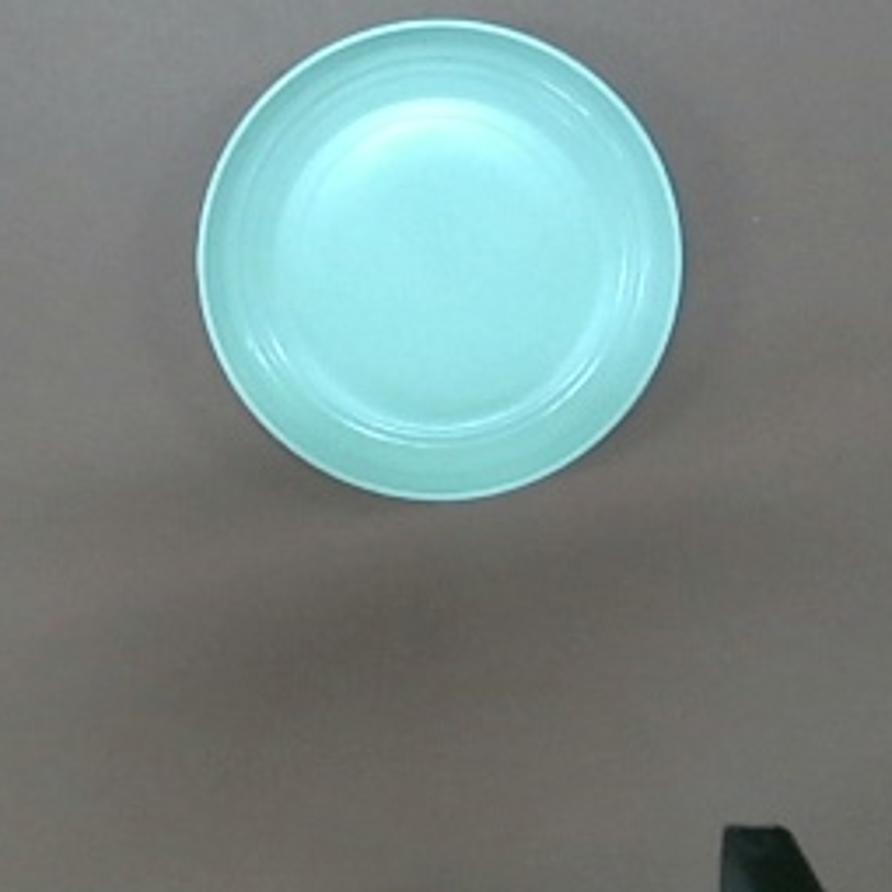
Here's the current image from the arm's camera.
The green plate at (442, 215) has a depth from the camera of 22.5 in.
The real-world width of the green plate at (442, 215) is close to 7.7 in.
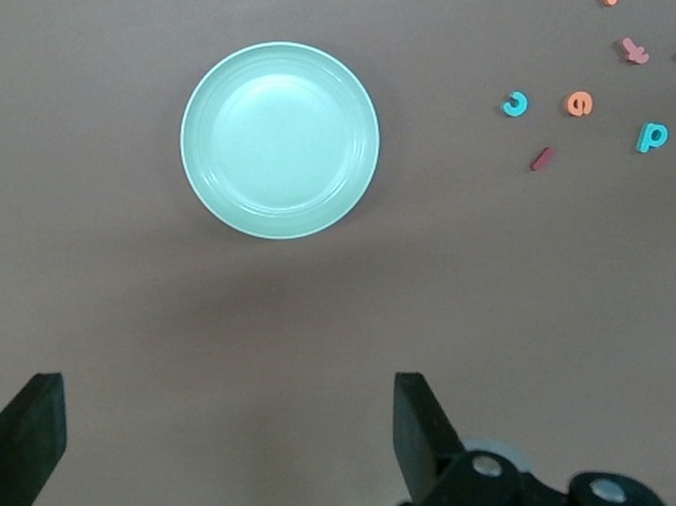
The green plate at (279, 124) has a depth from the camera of 22.6 in.
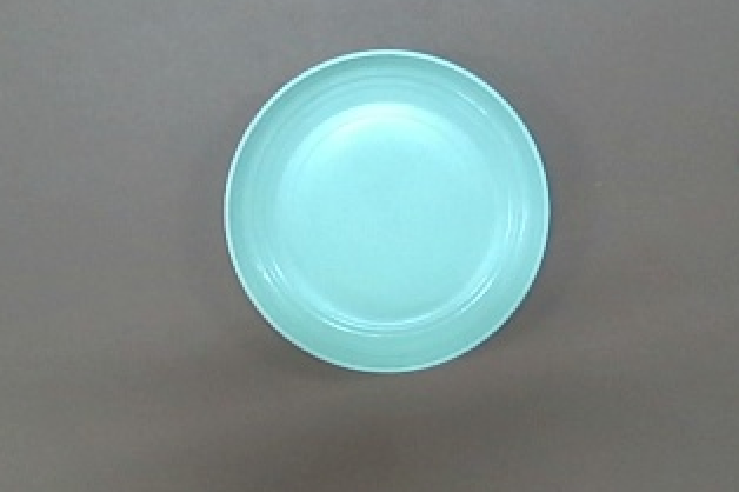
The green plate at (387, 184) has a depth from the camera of 22.6 in.
